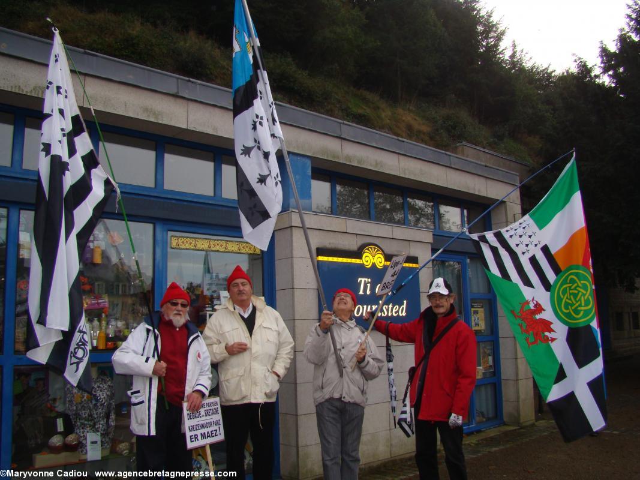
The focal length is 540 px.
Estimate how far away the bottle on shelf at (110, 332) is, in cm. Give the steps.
Opposite edges: (111, 319), (110, 349)
Real span ≈ 28.8 cm
Apparent span = √((111 − 110)² + (349 − 319)²) = 30 px
Depth = focal length × real span / apparent span = 540 × 28.8 / 30 = 518.4 cm
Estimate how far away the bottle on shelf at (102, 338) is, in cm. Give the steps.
Opposite edges: (101, 329), (101, 349)
Real span ≈ 18.9 cm
Apparent span = 349 − 329 = 20 px
Depth = focal length × real span / apparent span = 540 × 18.9 / 20 = 510.3 cm
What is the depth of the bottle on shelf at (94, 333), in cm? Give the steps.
Opposite edges: (93, 318), (94, 349)
Real span ≈ 29.1 cm
Apparent span = √((94 − 93)² + (349 − 318)²) = 31 px
Depth = focal length × real span / apparent span = 540 × 29.1 / 31 = 506.9 cm
